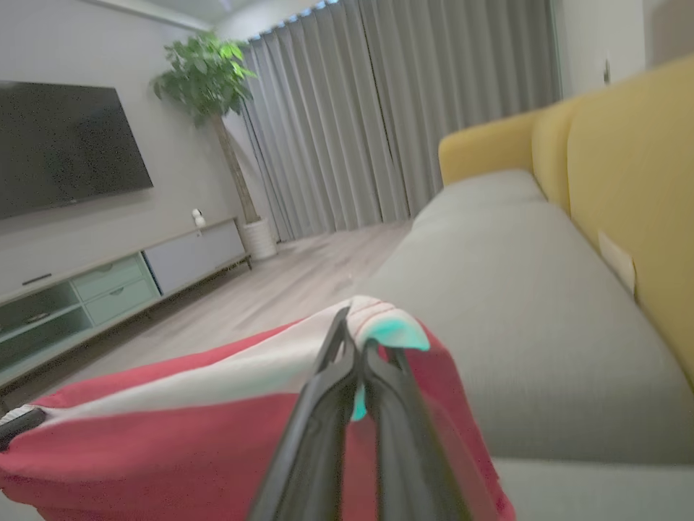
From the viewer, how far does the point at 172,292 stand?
8.173ft

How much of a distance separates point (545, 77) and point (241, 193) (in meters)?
2.90

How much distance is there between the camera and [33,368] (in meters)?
1.74

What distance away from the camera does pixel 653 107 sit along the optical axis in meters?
0.54

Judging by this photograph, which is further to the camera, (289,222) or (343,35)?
(289,222)

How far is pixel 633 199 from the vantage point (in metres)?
0.61

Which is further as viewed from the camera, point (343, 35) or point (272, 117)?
point (272, 117)

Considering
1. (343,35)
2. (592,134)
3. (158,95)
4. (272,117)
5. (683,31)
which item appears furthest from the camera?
(272,117)

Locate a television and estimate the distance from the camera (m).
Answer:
[18, 145], 2.053 m

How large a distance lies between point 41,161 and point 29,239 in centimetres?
47.3

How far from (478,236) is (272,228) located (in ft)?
11.73

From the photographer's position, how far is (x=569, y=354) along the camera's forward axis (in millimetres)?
444

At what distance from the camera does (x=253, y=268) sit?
3.33 meters

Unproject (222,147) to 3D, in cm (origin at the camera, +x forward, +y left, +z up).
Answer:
(349.9, 118.2, 106.3)

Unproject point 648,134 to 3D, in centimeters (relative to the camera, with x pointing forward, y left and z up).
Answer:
(53.7, -46.5, 19.5)

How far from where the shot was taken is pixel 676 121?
1.484 feet

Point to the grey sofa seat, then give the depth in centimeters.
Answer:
[530, 310], 55.8 centimeters

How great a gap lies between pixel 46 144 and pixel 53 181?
22.8 centimetres

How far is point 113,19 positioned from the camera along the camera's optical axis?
283.8cm
